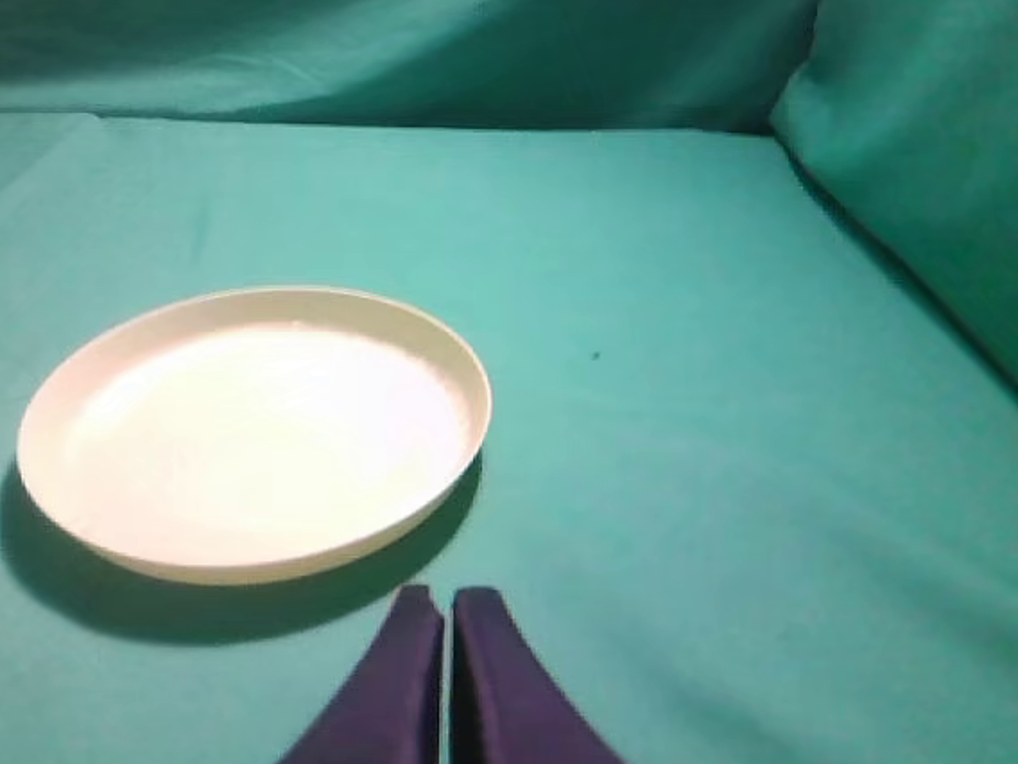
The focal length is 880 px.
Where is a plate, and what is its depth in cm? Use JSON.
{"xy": [251, 427], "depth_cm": 37.6}
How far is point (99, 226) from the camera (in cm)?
53.5
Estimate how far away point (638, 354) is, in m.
0.428
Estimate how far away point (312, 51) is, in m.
0.662
